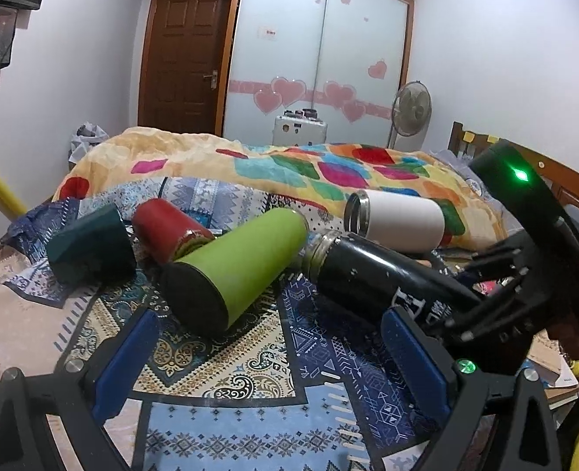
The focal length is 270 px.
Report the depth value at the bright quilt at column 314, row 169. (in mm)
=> 800
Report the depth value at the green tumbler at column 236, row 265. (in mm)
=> 198
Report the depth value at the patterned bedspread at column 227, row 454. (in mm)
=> 114
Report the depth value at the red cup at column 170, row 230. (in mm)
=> 237
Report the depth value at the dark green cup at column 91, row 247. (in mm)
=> 198
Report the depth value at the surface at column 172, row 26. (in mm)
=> 1872
